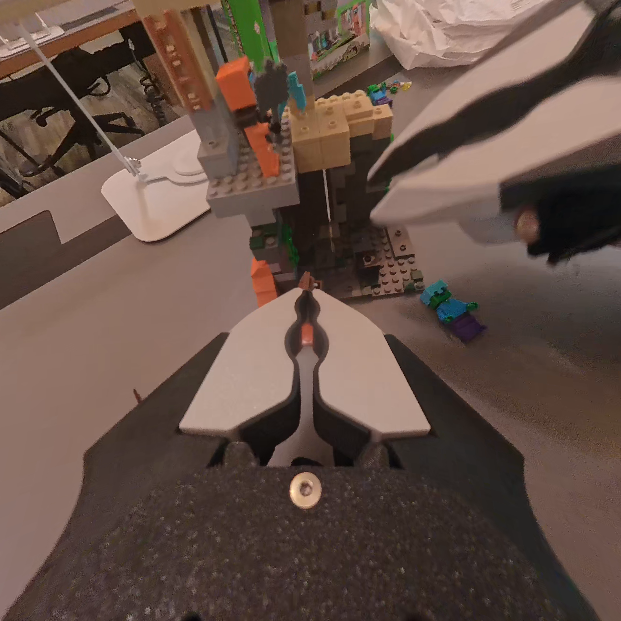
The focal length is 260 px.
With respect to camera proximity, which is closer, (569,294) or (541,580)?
(541,580)

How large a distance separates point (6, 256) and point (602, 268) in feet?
1.858

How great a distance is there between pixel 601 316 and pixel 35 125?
12.225 feet

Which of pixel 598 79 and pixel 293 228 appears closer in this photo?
pixel 598 79

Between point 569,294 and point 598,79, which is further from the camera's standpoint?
point 569,294

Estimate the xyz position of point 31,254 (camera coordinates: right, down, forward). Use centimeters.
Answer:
(-31.1, -6.3, 29.1)

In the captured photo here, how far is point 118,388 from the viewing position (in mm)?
197

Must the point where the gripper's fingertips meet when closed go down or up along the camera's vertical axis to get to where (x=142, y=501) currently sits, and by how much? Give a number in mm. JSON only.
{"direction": "down", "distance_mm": 46}

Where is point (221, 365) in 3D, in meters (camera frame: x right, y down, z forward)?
(-0.028, 0.017, 0.081)

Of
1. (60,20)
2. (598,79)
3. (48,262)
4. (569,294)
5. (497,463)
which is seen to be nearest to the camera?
(497,463)

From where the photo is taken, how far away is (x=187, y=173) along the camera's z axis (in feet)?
1.005

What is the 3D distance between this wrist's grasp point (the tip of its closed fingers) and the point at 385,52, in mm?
498

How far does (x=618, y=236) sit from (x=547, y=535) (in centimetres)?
14.0

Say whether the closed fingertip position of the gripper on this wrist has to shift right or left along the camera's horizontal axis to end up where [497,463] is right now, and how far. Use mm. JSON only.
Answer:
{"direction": "right", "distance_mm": 43}

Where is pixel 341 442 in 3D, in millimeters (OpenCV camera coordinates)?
(9, 36, 71)

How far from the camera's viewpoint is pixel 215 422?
0.064m

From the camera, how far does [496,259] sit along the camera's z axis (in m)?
0.204

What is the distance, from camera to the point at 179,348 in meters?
0.207

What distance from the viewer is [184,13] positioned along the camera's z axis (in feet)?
0.346

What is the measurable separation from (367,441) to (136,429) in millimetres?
56

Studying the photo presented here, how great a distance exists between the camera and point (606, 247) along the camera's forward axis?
19.6 cm

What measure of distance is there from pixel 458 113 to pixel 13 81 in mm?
1748

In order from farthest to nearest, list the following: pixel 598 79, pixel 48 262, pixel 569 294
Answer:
pixel 48 262
pixel 569 294
pixel 598 79

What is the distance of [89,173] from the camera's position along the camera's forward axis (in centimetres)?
36.0

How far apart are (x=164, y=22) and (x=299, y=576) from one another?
6.79 inches

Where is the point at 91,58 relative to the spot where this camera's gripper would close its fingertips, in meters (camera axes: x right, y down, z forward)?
(-0.908, -1.039, 0.939)

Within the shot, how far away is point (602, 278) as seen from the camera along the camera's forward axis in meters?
0.184
